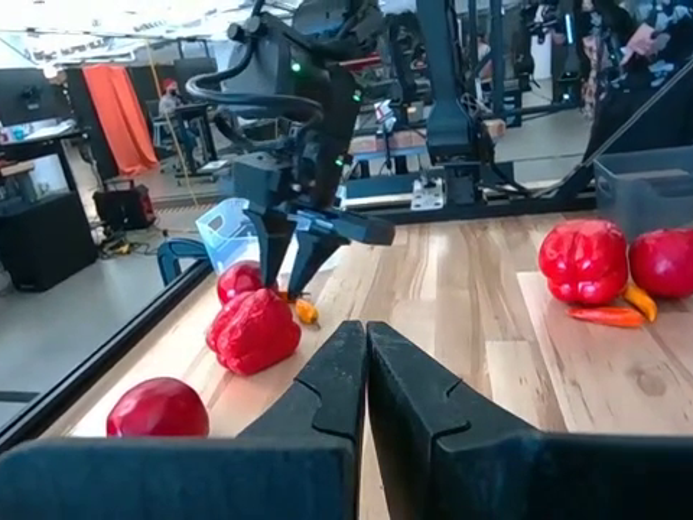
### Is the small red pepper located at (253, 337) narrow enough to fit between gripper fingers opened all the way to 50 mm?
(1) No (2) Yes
1

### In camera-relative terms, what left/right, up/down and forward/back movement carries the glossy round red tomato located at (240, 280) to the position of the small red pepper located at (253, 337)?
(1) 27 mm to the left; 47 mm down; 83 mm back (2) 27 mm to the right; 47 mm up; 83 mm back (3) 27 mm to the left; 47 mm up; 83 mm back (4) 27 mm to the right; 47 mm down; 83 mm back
4

